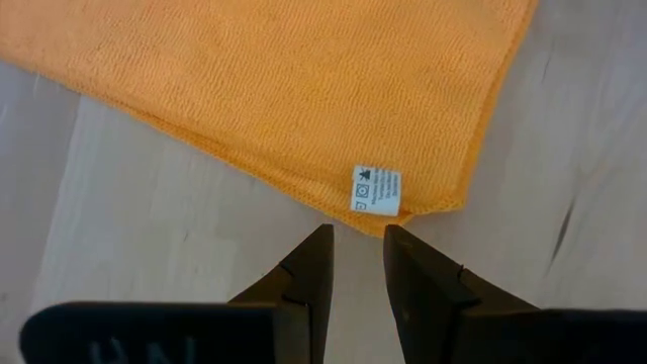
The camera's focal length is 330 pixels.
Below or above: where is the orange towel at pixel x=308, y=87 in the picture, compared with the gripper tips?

In the picture, the orange towel at pixel x=308, y=87 is above the gripper tips.

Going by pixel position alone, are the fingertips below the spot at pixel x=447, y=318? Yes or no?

No.

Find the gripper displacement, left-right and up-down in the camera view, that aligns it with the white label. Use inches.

0.4in right and 0.2in up should do it.

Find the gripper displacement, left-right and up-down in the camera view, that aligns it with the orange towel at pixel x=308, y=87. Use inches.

0.7in left and 1.8in up should do it.

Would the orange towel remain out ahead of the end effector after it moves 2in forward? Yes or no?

Yes.

